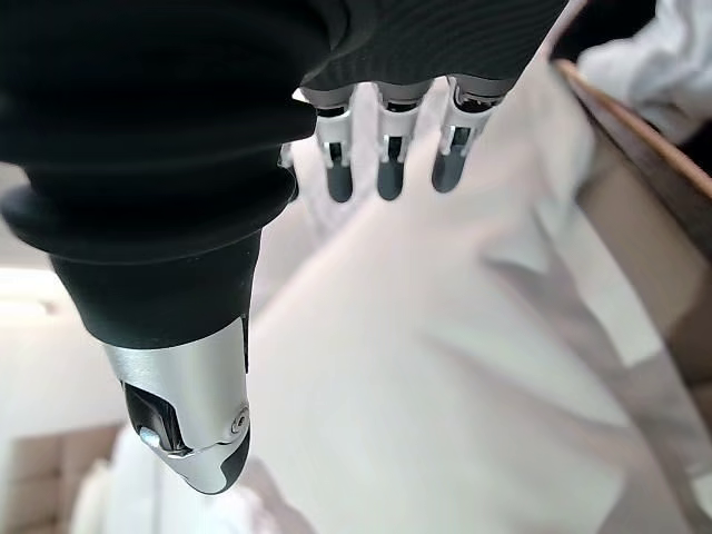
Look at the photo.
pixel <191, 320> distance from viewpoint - 8.1 centimeters.
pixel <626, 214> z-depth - 32.8 centimeters.
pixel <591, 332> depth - 31.0 centimeters.
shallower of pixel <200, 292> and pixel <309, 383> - Pixel <200, 292>.
